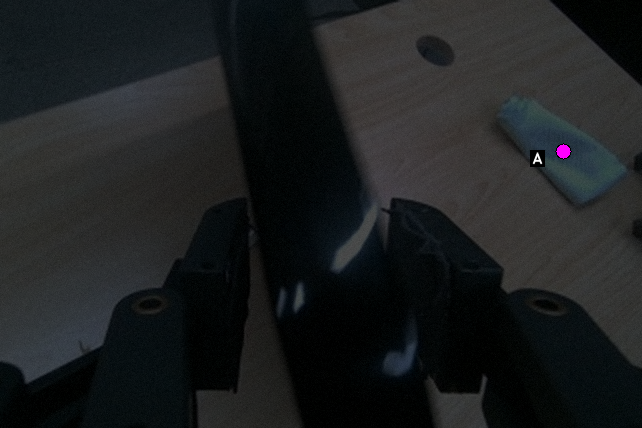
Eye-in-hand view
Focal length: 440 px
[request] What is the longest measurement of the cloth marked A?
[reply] 13.4 cm.
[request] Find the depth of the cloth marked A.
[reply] 44.6 cm.
